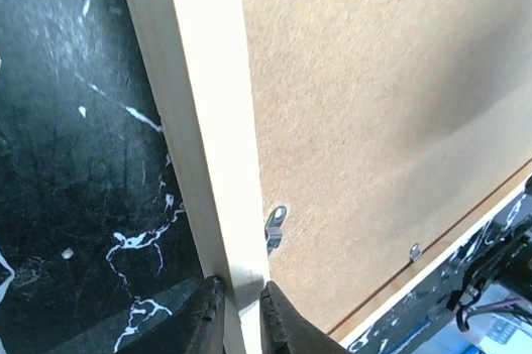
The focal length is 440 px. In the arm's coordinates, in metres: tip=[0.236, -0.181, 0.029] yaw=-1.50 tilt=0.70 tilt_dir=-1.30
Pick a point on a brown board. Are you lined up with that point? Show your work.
Brown board: at (420, 83)
Spot straight below the gripper: (240, 285)
Offset right in the image ≈ 0.093 m
Offset up in the image ≈ 0.044 m
Image right, in the arm's axes = (cos(yaw), sin(yaw)) = (cos(-1.50), sin(-1.50)) = (0.071, -0.997)
Image up, in the arm's axes = (-sin(yaw), cos(yaw)) = (0.997, 0.071)
Move = offset right × image right + offset up × image up = 0.093 × (0.071, -0.997) + 0.044 × (0.997, 0.071) = (0.050, -0.090) m
Goal = tip + move = (0.236, -0.181) + (0.050, -0.090) = (0.286, -0.271) m
Distance to move = √(0.050² + (-0.090)²) = 0.103 m
Lined up (within 0.02 m)? 0.103 ≥ 0.02, so no
